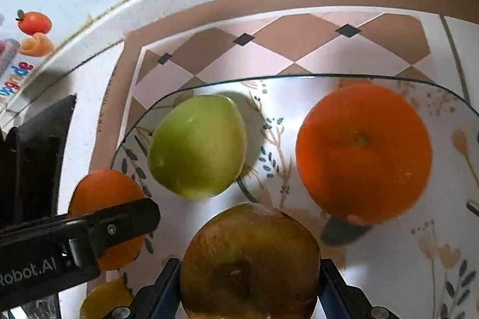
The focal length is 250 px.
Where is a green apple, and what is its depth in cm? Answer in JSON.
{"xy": [196, 145], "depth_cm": 11.5}
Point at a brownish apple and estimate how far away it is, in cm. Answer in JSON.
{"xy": [249, 275], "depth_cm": 8.3}
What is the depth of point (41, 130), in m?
0.31
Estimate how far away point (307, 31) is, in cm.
15.4
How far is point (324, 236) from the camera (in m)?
0.14
